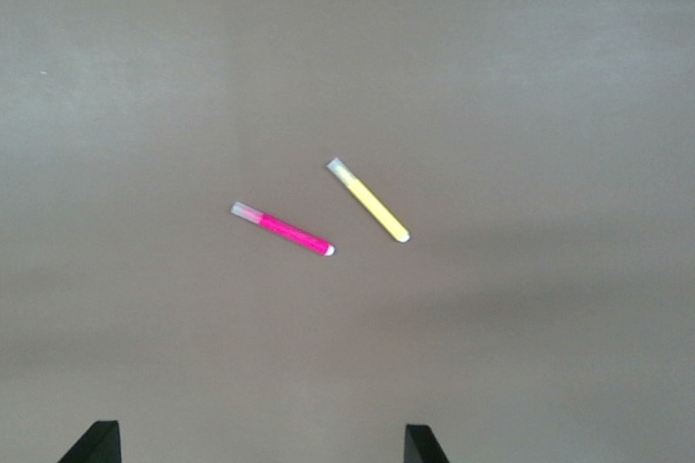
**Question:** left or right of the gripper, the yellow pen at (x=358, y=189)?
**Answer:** right

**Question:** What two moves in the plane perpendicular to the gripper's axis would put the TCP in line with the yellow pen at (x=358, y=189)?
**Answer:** right: 3.4 in, up: 3.8 in

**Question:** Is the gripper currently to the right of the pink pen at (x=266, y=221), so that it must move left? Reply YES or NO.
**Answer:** YES

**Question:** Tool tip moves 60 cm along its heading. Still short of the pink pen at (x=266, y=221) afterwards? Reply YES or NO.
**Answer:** NO

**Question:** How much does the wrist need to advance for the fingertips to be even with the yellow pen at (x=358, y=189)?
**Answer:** around 16.8 in

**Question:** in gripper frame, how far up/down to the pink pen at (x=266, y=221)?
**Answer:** up: 2.2 in

